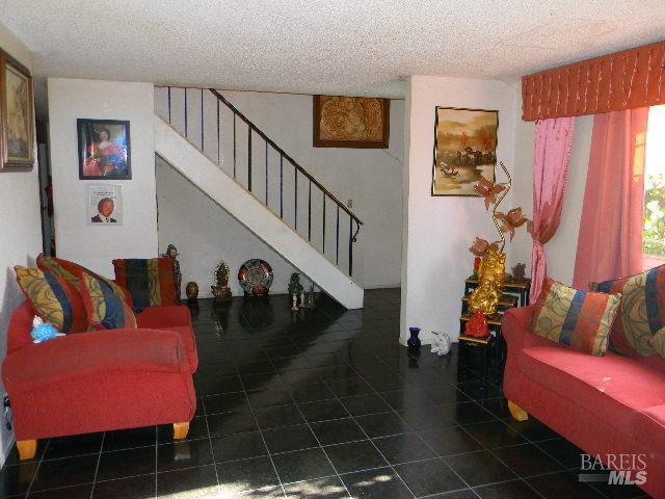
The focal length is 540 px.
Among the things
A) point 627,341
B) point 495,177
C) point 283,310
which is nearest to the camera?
point 627,341

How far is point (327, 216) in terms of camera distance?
7.18 meters

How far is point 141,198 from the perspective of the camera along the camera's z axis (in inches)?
207

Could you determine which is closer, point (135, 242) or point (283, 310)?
point (135, 242)

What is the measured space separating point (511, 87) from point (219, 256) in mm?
4009

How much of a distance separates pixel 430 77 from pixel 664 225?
7.22 ft

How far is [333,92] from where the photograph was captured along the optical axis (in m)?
5.57

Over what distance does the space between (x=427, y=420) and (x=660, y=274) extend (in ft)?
5.47

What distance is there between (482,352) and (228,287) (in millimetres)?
3375

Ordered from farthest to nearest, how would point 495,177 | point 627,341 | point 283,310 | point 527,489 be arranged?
1. point 283,310
2. point 495,177
3. point 627,341
4. point 527,489

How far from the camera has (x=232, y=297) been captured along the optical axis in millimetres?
6824

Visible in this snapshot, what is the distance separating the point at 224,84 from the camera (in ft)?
17.1

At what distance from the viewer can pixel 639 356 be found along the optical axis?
10.6ft

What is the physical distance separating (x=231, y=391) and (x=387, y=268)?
3984 millimetres

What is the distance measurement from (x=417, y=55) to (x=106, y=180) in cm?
312

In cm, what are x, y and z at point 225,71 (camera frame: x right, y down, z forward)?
(-90, -151, 454)

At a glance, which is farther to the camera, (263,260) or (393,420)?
(263,260)

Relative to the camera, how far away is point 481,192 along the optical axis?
4.60 m

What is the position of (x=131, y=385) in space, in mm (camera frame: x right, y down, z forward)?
(-1130, 762, 3021)

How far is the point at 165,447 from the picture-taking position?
3.10m

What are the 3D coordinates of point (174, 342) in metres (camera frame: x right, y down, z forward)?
(-0.90, 0.53, 3.04)

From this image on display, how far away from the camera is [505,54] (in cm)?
385

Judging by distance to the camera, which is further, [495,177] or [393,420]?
[495,177]
